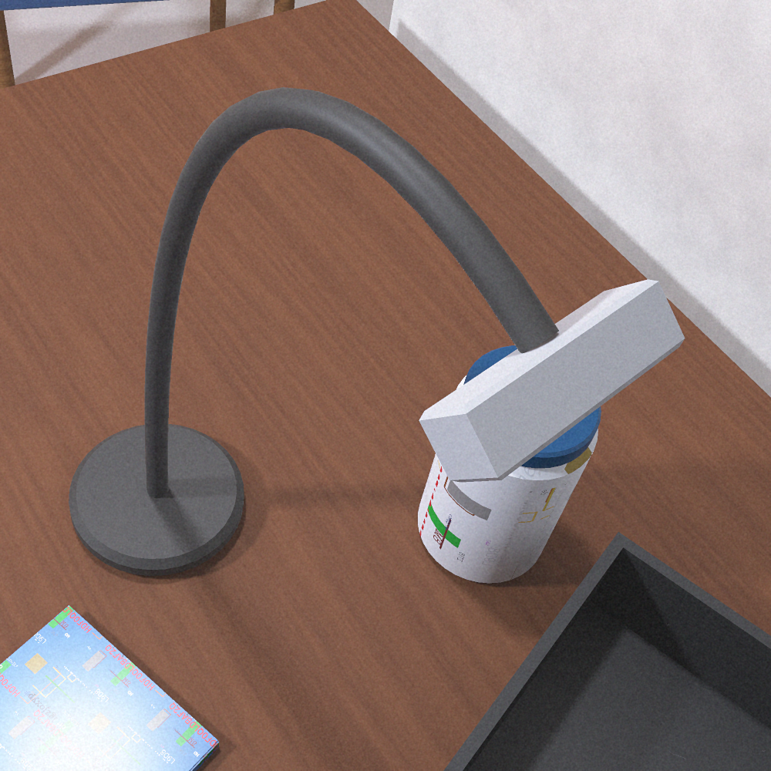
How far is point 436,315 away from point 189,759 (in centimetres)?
39.7

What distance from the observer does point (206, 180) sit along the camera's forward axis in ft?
1.476

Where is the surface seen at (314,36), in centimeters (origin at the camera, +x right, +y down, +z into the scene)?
(-7.0, -34.5, 107.2)

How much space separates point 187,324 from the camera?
825 mm

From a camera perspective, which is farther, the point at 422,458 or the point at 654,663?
the point at 422,458

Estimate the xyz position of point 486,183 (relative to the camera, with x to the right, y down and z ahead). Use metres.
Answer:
(0.091, -0.182, 0.973)

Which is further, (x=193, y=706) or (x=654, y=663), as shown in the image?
(x=654, y=663)

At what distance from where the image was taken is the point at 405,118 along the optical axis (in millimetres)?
1014

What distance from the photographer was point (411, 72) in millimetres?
1058

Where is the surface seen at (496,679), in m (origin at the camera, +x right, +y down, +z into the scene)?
(0.070, 0.185, 0.683)

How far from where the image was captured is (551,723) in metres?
0.667

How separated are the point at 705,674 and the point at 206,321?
43.6 centimetres

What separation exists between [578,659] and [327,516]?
190mm

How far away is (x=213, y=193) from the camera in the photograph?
91.7 centimetres

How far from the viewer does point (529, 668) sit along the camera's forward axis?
1.999 feet

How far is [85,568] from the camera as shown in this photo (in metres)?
0.691

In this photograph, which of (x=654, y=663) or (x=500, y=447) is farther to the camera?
(x=654, y=663)

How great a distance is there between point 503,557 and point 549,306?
0.890 feet

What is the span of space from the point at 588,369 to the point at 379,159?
0.094 metres

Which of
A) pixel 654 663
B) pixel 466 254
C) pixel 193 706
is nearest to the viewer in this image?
pixel 466 254

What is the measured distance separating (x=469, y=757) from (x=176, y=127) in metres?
0.620

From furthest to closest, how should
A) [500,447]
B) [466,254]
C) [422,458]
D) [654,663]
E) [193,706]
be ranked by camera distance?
[422,458] > [654,663] > [193,706] > [466,254] > [500,447]

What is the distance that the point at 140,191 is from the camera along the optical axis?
0.906 m
